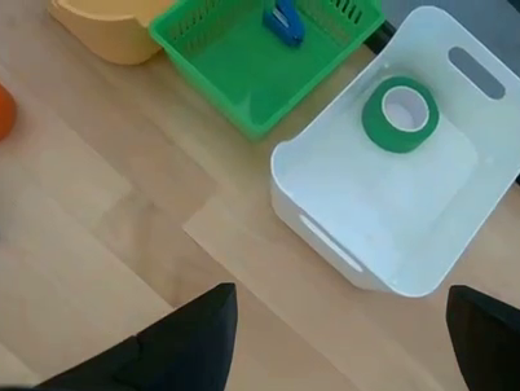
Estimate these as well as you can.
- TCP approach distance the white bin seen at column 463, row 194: 26 cm
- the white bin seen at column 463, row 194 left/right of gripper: right
